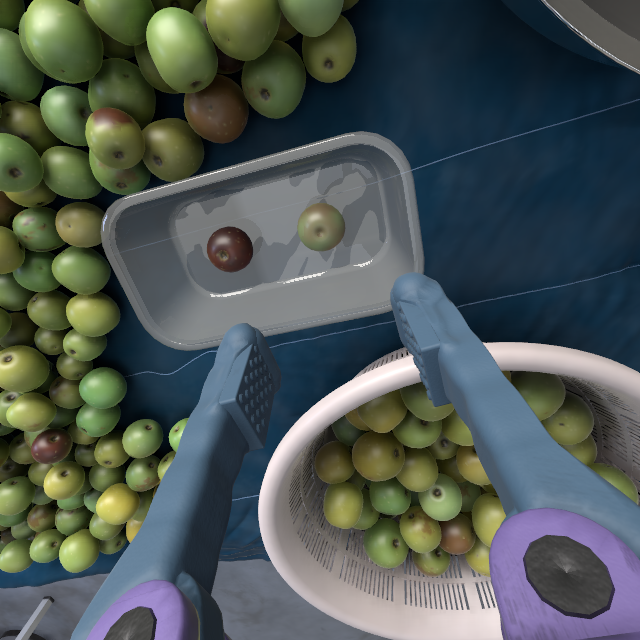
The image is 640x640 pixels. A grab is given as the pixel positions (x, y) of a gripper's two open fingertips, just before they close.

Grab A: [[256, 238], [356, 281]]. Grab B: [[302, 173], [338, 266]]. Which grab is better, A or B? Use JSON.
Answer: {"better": "B", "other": "slips"}

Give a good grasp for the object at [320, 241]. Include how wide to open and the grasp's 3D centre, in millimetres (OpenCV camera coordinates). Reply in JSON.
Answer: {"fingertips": [[284, 210], [361, 234]], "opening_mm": 51, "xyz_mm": [2, -61, 230]}

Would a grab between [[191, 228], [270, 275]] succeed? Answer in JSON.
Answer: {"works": true}

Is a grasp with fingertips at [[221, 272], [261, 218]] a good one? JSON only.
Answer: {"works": true}

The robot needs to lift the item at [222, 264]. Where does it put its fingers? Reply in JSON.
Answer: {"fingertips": [[208, 213], [262, 271]]}

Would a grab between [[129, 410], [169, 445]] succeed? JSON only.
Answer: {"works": true}

